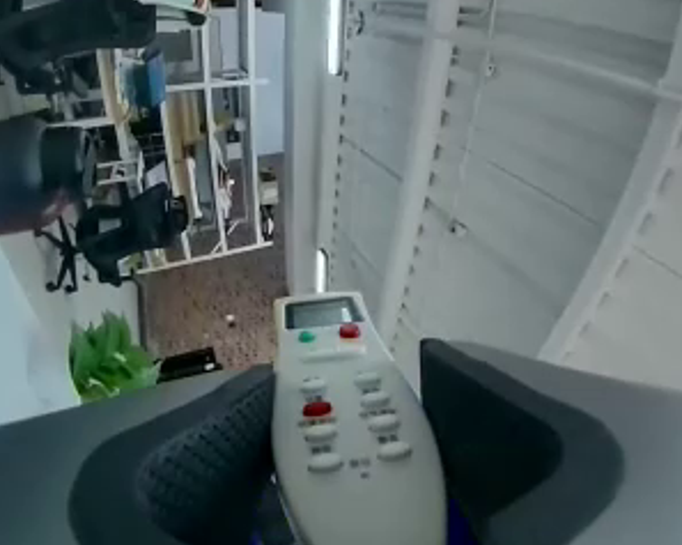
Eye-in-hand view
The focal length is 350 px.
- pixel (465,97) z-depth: 2.087 metres.
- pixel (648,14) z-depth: 0.934 metres.
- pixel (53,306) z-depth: 2.113 metres.
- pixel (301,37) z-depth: 3.198 metres.
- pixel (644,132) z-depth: 1.206 metres.
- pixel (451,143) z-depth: 2.368 metres.
